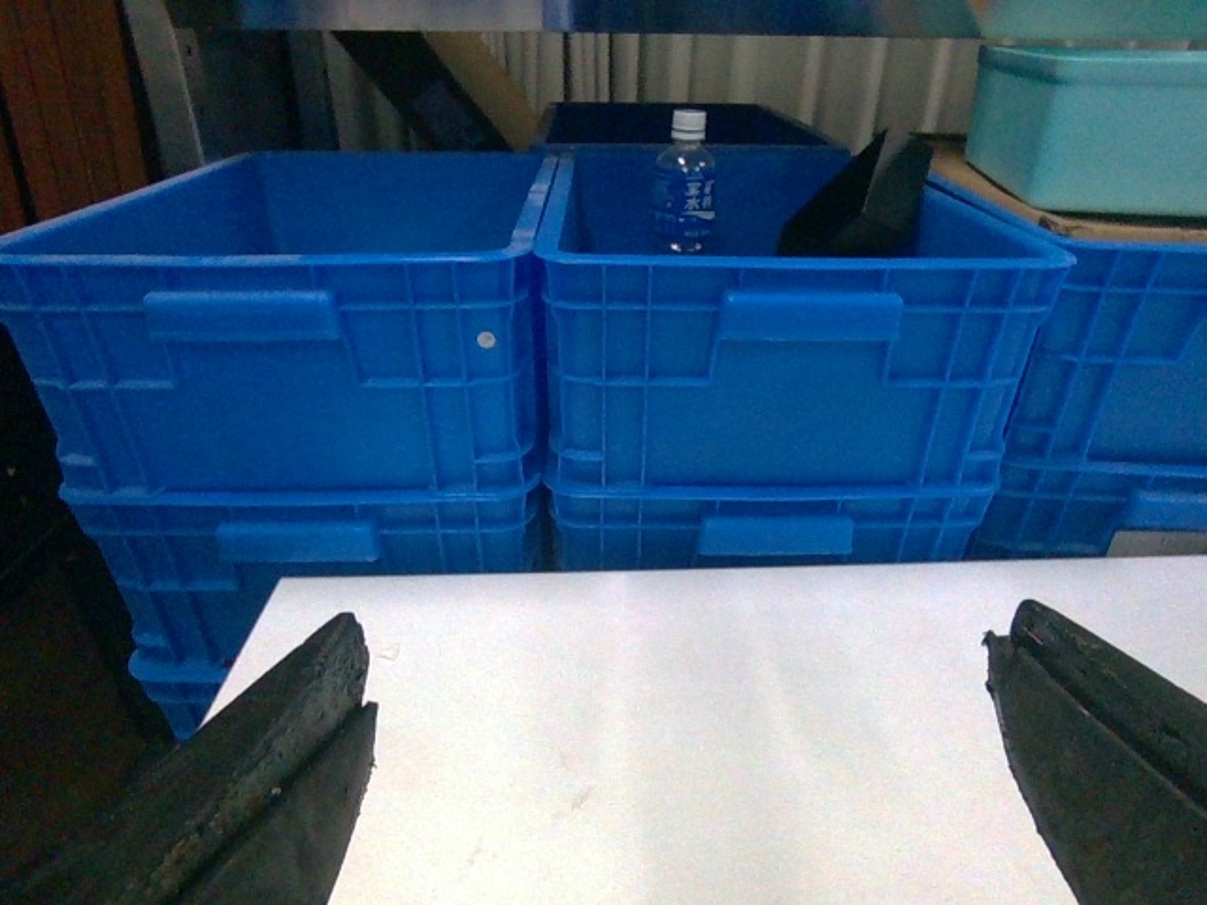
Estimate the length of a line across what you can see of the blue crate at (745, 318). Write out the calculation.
Physical size ≈ 29.7 cm
Edges: (548, 320), (1044, 317)
Size in pixels = √((1044 - 548)² + (320 - 317)²) = 496 px
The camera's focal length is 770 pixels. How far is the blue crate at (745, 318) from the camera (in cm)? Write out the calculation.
Depth = focal length · physical size / size in pixels = 770 · 29.7 / 496 = 46.1 cm
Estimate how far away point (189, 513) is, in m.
0.496
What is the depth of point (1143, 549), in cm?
58.1
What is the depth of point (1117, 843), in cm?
7.7
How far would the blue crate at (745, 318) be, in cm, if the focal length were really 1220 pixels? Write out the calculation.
Depth = focal length · physical size / size in pixels = 1220 · 29.7 / 496 = 73.1 cm
